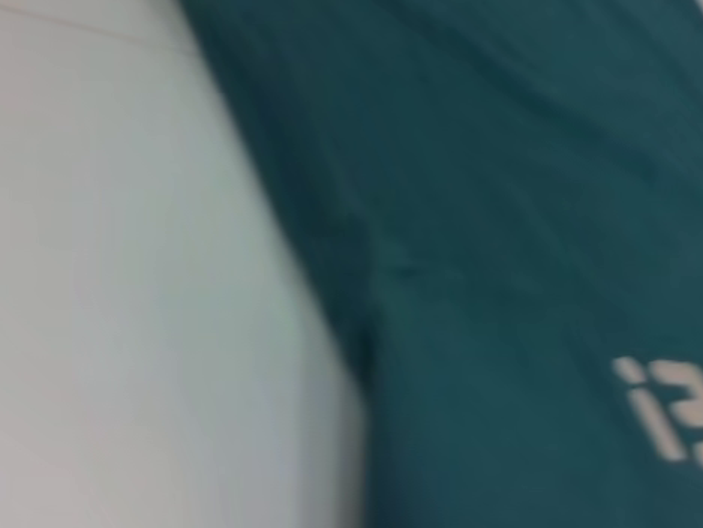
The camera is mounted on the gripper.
Measured from the camera, the shirt seen at (543, 201) is 45.9 centimetres away.
The range from the camera to the surface at (255, 512) is 26.3 centimetres.
Depth-wise, the surface at (254, 281) exceeds the surface at (11, 317) by 5.8 centimetres.
